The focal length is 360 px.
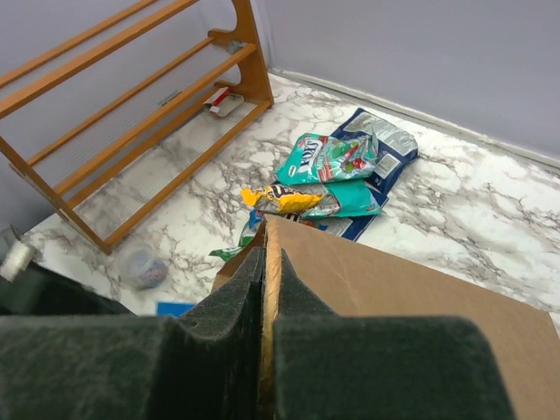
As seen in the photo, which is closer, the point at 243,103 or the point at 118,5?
the point at 118,5

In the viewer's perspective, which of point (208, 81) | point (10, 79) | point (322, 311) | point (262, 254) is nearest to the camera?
point (322, 311)

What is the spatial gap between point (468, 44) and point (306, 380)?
69.3 centimetres

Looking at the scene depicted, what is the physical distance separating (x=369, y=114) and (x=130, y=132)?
44.0 cm

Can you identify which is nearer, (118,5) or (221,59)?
(118,5)

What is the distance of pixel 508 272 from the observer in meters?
0.471

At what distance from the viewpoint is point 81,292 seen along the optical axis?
20.5 cm

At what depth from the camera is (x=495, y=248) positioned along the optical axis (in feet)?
1.636

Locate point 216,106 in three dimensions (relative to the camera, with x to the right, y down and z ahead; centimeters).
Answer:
(-14.9, -24.4, 84.0)

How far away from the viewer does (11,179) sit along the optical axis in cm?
70.9

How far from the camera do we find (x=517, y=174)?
577 millimetres

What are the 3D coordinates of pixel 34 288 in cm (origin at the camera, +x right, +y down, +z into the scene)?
(-12.4, 4.0, 17.9)

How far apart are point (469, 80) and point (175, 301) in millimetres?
620

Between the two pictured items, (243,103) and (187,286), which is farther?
(243,103)

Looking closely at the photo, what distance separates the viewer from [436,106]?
0.699 meters

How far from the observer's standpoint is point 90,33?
0.541 meters

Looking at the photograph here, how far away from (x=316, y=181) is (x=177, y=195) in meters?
0.298

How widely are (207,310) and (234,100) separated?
828 millimetres

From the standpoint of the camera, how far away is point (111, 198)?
741mm

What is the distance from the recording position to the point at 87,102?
73.2 centimetres

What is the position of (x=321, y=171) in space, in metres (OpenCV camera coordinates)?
(0.065, -0.060, 0.555)

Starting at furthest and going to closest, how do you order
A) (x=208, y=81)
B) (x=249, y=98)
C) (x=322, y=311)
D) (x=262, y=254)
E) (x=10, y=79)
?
(x=249, y=98), (x=208, y=81), (x=10, y=79), (x=262, y=254), (x=322, y=311)

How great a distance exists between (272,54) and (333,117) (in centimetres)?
32.9
